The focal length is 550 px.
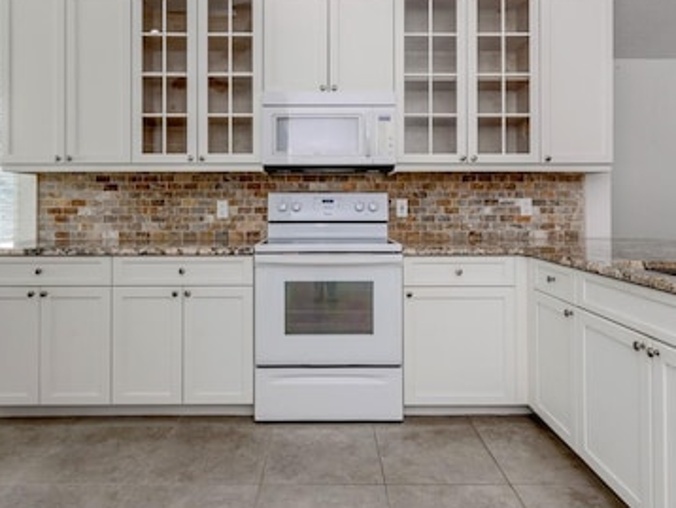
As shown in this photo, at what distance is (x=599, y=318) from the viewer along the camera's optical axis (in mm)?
2021

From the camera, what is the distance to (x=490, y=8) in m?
3.11

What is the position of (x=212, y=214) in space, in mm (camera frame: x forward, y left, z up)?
(3539, 770, 257)

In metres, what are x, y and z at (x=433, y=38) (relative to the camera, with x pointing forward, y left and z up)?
(3.14, -0.57, 1.27)

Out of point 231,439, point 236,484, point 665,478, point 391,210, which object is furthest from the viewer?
point 391,210

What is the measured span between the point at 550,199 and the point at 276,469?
2.29 metres

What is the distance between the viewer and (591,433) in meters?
2.09

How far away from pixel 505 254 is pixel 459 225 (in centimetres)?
66

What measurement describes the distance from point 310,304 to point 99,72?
5.92 ft

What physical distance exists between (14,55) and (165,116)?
0.88m

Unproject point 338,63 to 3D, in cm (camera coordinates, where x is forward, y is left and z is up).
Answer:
(313, -2, 110)

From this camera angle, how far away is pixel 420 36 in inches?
124

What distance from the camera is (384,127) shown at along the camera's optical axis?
3.03m

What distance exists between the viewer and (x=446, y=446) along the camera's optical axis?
2.57m

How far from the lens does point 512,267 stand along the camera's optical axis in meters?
2.82

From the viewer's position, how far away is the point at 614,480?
6.23ft

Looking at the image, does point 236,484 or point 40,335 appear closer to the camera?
point 236,484

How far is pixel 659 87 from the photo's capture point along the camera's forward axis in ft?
13.6

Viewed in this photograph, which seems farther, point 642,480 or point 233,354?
point 233,354

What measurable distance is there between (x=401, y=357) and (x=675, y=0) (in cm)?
311

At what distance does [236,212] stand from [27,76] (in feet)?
4.49

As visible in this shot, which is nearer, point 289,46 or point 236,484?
point 236,484

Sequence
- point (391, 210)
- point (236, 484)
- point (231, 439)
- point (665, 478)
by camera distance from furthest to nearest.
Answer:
point (391, 210) → point (231, 439) → point (236, 484) → point (665, 478)
